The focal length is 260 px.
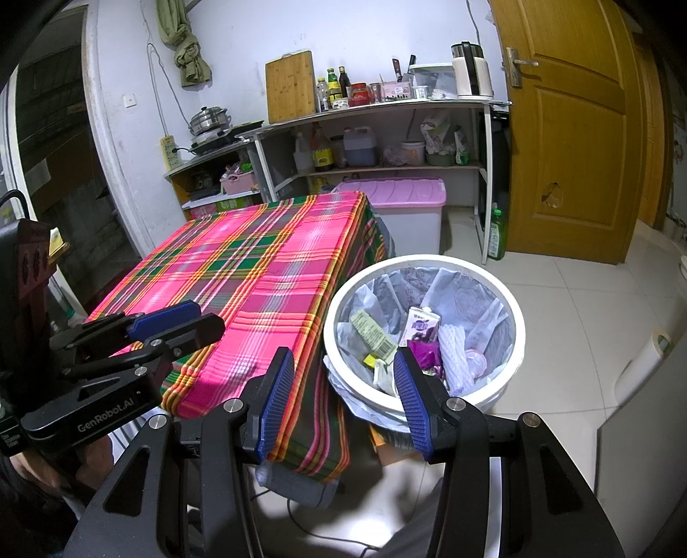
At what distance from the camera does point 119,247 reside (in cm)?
247.5

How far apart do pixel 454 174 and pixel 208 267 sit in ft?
4.35

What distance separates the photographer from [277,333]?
0.920ft

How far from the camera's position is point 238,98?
1327 millimetres

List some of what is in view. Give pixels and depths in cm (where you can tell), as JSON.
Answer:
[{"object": "small purple-and-white carton", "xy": [422, 326], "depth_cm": 39.2}, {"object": "printed wrapper", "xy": [373, 331], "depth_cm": 35.3}, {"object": "white foam net", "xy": [455, 358]}]

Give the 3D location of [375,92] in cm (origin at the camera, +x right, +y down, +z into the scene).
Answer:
(17.1, -100.4, 106.7)

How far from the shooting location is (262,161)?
1.12 metres

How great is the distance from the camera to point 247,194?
124.4cm

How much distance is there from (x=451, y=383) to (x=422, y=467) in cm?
40.1

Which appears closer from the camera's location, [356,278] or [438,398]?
[438,398]

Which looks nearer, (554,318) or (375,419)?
(375,419)

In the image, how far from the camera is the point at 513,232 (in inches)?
41.30

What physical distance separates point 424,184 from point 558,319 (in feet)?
2.74

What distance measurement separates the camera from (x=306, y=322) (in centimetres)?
28.8

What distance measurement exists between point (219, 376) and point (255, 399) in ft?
0.65

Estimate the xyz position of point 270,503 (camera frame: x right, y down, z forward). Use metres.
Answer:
(-0.190, 0.570, 0.510)

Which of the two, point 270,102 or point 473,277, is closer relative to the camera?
point 473,277

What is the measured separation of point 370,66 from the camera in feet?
3.37
